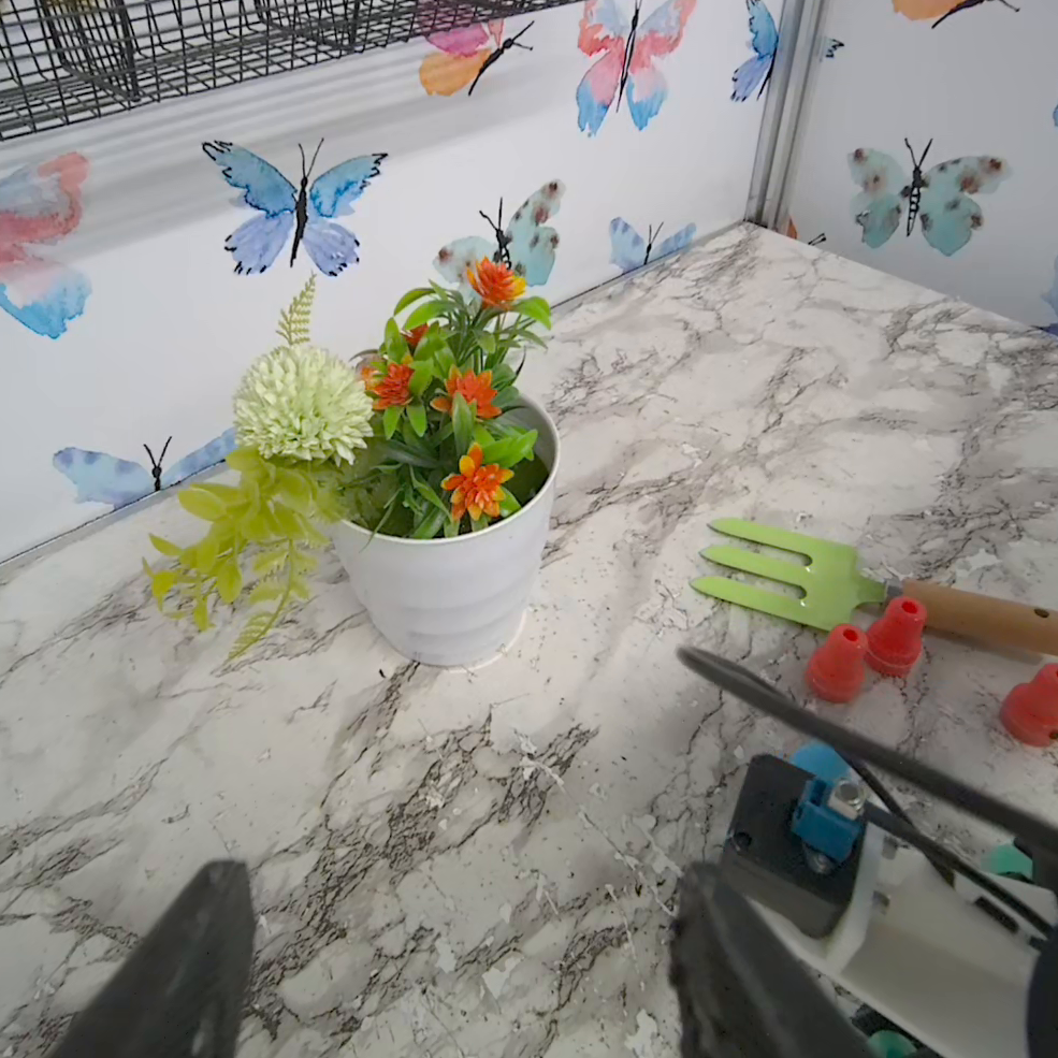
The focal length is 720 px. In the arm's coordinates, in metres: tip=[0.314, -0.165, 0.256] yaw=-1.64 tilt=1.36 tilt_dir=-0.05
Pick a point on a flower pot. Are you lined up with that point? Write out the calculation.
Flower pot: at (443, 594)
Where the gripper would land, going straight down: below the image
Offset right in the image ≈ -0.013 m
Offset up in the image ≈ 0.199 m
Image right, in the arm's axes = (cos(yaw), sin(yaw)) = (cos(-1.64), sin(-1.64)) = (-0.069, -0.998)
Image up, in the arm's axes = (-sin(yaw), cos(yaw)) = (0.998, -0.069)
Move = offset right × image right + offset up × image up = -0.013 × (-0.069, -0.998) + 0.199 × (0.998, -0.069) = (0.199, -0.001) m
Target = tip + move = (0.314, -0.165) + (0.199, -0.001) = (0.513, -0.166) m
Length of the move = √(0.199² + (-0.001)²) = 0.199 m
Lined up (within 0.02 m)? 0.199 ≥ 0.02, so no
